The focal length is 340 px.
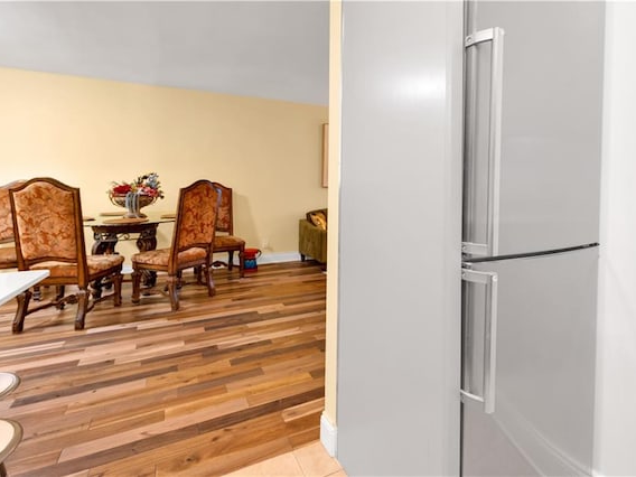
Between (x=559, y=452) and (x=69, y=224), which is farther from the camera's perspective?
(x=69, y=224)

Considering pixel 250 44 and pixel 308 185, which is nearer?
pixel 250 44

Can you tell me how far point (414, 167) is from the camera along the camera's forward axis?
36.2 inches

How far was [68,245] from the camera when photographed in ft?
8.85

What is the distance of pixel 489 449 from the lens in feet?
2.87

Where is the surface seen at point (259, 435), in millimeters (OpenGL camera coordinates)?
(-262, -882, -1539)

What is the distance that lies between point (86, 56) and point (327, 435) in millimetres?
4189

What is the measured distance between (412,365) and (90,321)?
294 centimetres

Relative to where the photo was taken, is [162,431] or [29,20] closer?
[162,431]

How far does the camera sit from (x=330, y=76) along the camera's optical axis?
1.39 metres

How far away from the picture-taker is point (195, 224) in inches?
133

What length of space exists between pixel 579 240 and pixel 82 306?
3.25 m

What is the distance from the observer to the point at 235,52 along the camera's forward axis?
3443 mm

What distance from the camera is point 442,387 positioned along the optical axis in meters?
0.85

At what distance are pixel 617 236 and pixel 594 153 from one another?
28cm

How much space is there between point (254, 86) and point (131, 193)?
2121 mm

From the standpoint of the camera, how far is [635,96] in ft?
3.29

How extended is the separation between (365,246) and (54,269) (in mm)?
2706

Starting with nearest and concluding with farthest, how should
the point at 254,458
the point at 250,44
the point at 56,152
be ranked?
1. the point at 254,458
2. the point at 250,44
3. the point at 56,152

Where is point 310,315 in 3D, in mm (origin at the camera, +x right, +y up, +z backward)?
(-61, -685, -3051)

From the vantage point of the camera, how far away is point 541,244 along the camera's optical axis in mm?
947

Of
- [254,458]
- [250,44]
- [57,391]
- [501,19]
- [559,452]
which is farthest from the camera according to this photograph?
[250,44]

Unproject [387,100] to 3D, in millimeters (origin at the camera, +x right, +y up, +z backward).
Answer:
(212, 418, -1018)
